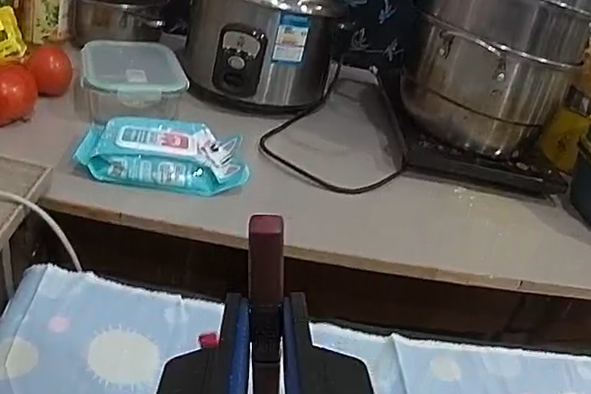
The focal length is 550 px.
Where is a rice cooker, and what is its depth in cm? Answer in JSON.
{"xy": [265, 13], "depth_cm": 77.7}
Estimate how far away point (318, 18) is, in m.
0.807
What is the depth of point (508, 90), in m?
0.722
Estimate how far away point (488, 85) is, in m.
0.726
